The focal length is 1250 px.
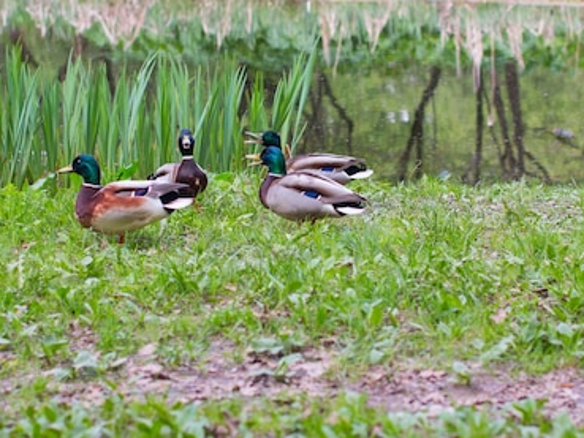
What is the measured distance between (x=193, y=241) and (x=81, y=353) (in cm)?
160

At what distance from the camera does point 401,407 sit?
409cm

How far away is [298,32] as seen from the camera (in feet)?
51.6

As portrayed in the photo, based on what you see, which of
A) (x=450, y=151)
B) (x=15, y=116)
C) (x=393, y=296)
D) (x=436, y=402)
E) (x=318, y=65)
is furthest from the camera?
(x=318, y=65)

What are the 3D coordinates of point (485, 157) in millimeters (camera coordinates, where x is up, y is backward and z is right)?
(465, -9405, 1455)

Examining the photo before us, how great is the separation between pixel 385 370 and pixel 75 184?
3348mm

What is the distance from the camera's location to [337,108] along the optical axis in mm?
11182

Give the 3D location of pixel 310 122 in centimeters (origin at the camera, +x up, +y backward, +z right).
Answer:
(81, -1050, 16)

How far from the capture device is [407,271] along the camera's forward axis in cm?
520

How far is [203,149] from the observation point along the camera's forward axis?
770cm

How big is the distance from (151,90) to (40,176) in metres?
3.22

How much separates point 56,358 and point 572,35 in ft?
40.1

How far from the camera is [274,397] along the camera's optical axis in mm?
4120

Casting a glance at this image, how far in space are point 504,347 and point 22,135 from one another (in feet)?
12.6

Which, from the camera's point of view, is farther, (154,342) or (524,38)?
(524,38)

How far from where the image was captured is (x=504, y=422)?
12.4 ft

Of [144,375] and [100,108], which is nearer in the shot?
[144,375]

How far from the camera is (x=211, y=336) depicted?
475 centimetres

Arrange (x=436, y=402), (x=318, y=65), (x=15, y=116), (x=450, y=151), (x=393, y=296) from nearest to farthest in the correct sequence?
(x=436, y=402), (x=393, y=296), (x=15, y=116), (x=450, y=151), (x=318, y=65)

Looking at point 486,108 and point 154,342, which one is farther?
point 486,108

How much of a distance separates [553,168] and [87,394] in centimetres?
553

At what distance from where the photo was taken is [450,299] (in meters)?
4.86

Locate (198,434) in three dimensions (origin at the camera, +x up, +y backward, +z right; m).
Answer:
(-0.63, -3.70, -0.27)
